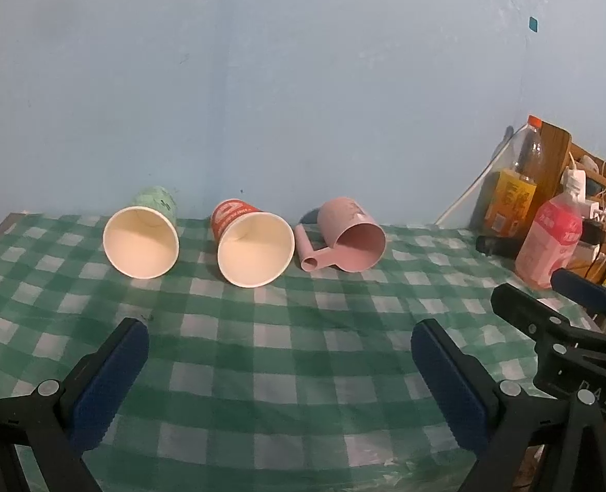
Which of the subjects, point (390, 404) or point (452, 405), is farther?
point (390, 404)

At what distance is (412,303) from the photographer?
379 mm

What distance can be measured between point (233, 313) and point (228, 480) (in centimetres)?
17.3

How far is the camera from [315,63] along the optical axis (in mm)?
388

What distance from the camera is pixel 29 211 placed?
38.7 centimetres

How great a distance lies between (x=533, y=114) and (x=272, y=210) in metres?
0.593

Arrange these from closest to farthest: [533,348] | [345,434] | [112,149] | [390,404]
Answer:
[345,434] → [390,404] → [533,348] → [112,149]

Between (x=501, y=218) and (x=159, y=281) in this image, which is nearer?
(x=159, y=281)

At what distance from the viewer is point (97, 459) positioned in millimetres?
150

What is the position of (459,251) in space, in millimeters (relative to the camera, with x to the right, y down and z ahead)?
(281, 13, 520)

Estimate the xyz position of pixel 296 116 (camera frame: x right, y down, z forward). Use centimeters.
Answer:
(-0.8, -18.4, 42.4)

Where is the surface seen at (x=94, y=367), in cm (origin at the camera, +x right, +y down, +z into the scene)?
(-5.7, 3.5, 6.9)

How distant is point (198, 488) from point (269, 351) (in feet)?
0.474

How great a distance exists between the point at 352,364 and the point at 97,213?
1.396 ft

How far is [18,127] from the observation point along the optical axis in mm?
314

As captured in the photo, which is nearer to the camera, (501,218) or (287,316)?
(287,316)

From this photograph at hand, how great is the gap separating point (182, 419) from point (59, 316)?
171 mm

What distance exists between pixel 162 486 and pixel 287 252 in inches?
10.73

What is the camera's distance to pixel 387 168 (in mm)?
502

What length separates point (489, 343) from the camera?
0.324 m

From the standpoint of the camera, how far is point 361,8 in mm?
354

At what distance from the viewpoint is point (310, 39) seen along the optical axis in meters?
0.369

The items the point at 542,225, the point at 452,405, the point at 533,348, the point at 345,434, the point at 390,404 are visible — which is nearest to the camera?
the point at 452,405
